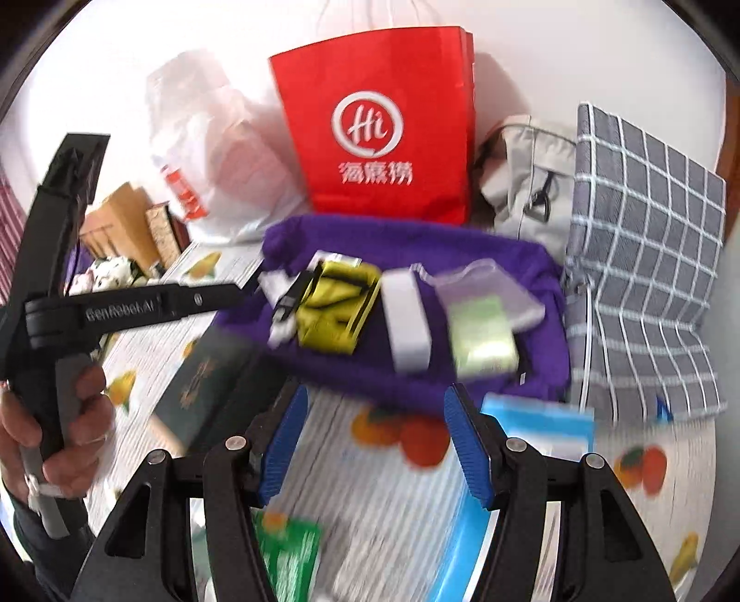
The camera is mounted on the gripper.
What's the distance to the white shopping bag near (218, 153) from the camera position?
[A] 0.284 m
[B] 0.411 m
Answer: A
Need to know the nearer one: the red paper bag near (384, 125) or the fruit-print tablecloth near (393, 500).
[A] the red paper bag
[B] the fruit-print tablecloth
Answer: B
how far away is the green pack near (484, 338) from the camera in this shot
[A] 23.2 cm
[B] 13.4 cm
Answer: A
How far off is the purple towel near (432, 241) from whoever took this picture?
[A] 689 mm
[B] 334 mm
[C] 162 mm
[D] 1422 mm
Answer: B
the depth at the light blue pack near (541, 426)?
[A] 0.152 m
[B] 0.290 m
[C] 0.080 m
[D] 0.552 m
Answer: A
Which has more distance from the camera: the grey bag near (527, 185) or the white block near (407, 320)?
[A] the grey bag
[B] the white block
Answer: A
